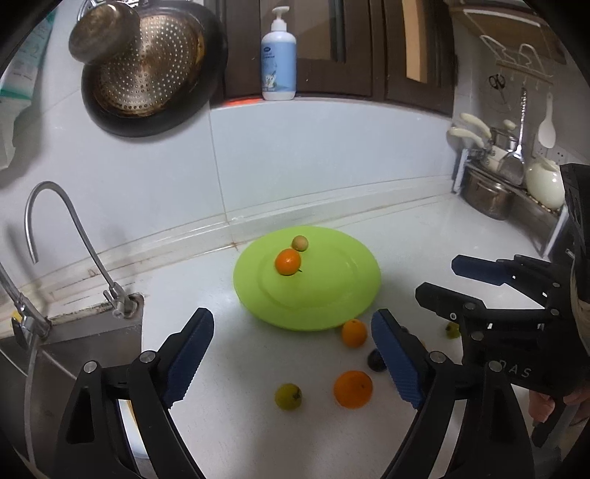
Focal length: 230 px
### The spot at (x=184, y=217) is how far from the camera? Roughly is fine.
Roughly 14 inches

### What is the direct line distance between the spot at (x=257, y=280) and the spot at (x=374, y=73)? Roughly is fine.
Roughly 20 inches

### Estimate depth: the spot at (x=260, y=144). Roughly is fine.
Roughly 13 inches

### Distance from the spot at (x=338, y=336) to the spot at (x=260, y=144)? Roughly is fine.
Roughly 12 inches

### Measure how far the spot at (x=184, y=217) and the spot at (x=267, y=72) are from each other. Roughly is fine.
Roughly 11 inches

### How much distance separates the camera from the spot at (x=408, y=73)? Roughly is fine.
Roughly 16 inches

### how far away is the spot at (x=374, y=73) from the camera in this shot
Roughly is fine.
Roughly 15 inches

### Say whether the spot at (x=257, y=280) is located less than 30 inches from the camera that shot this.
Yep

